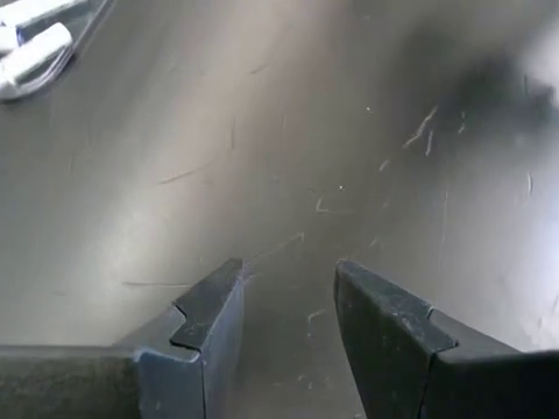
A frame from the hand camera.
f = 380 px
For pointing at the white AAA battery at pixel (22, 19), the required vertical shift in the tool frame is up.
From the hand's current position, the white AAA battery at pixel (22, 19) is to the left.
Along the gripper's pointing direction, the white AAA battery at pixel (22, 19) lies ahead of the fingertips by 10.9 centimetres.
